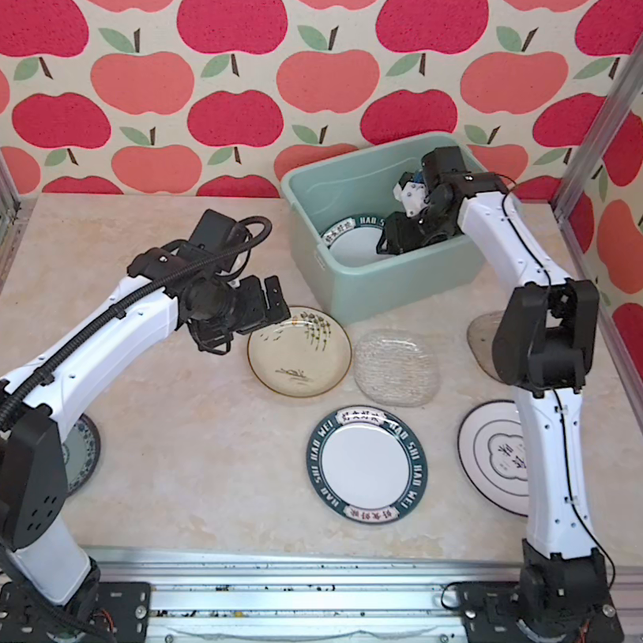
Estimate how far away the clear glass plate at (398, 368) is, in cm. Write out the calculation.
Endpoints: (353, 368), (443, 368)
Physical size ~ 15.1 cm
Size in pixels = 443 - 353 = 90 px
Focal length ~ 580 px
Depth = focal length * physical size / size in pixels = 580 * 15.1 / 90 = 97.3 cm
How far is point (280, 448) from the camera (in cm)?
90.3
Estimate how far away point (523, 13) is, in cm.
96.4
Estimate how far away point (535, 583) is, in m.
0.670
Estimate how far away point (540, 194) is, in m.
1.244
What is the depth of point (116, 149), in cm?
117.8
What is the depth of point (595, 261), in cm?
115.9
